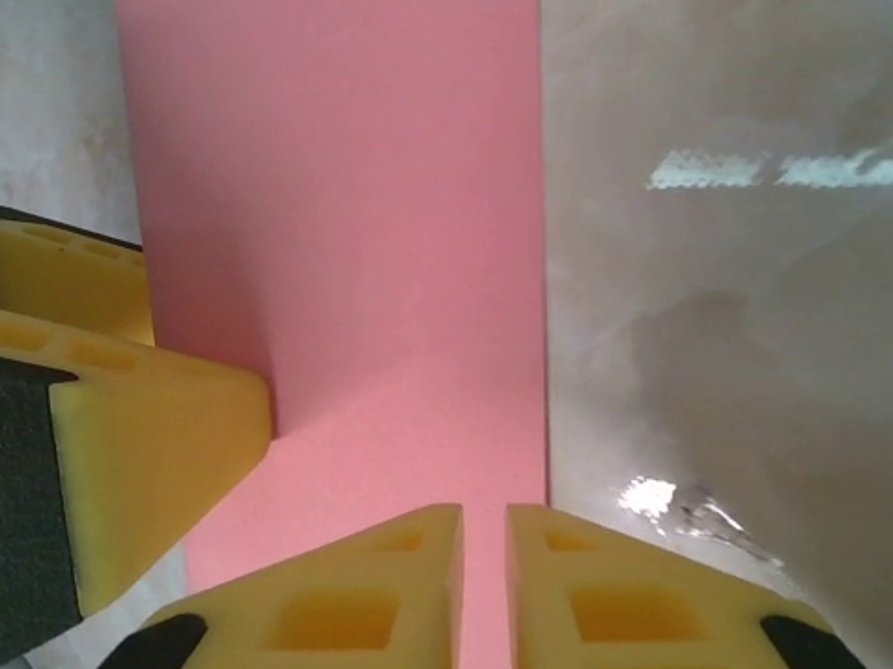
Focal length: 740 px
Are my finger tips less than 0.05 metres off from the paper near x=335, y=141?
no

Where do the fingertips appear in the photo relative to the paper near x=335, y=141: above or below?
below

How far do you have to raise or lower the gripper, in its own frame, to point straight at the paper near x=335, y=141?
up: 0.034 metres

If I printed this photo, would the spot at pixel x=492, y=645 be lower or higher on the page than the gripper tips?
lower

